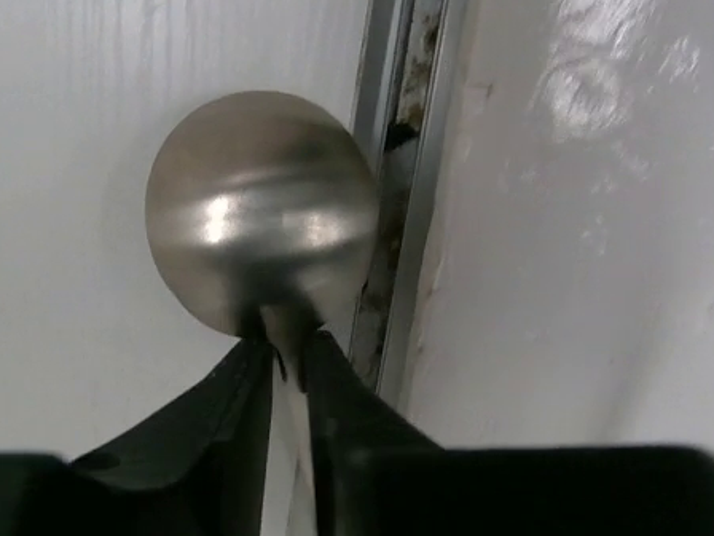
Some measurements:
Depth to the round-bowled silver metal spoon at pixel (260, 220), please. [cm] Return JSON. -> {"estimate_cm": 12.3}
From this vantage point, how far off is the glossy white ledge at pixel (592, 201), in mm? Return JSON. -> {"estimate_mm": 135}
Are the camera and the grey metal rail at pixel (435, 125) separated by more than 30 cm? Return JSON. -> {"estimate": false}
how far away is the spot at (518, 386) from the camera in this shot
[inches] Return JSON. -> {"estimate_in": 5.9}
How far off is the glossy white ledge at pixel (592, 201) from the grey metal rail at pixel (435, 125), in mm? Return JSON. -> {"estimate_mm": 37}
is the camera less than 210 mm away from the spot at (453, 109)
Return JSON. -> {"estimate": true}
